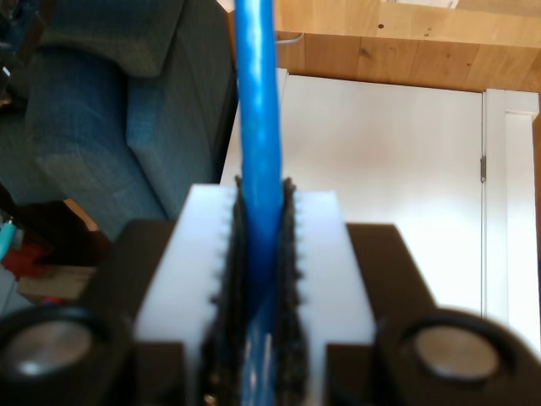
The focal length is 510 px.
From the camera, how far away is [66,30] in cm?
102.4

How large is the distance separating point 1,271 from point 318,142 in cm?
194.4

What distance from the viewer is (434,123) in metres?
1.855

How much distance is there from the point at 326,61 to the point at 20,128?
3.516ft

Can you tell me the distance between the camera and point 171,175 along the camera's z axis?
4.156 ft

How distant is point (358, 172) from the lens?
5.895 feet

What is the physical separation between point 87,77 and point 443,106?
1299mm

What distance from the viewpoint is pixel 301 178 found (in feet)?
5.917

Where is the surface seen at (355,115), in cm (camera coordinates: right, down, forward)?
(28.9, -31.5, 189.5)

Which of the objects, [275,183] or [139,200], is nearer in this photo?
[275,183]

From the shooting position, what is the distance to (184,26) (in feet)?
4.196

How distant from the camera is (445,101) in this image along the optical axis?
6.191 ft

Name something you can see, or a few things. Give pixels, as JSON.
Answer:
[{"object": "cable", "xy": [256, 101]}]

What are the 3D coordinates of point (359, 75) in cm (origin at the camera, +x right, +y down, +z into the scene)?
(31.0, -46.9, 193.0)

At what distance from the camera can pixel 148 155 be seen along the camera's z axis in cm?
114.2

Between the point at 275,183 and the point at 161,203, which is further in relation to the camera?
the point at 161,203

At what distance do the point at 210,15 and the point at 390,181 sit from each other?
31.43 inches

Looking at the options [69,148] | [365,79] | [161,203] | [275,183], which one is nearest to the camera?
[275,183]
